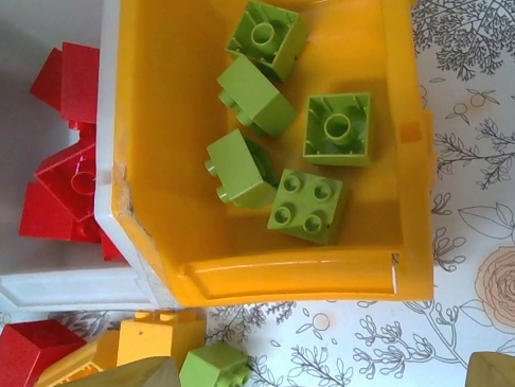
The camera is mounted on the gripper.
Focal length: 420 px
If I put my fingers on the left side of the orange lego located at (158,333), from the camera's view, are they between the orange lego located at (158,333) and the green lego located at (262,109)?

no

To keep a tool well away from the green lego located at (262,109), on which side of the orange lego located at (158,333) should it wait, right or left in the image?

left

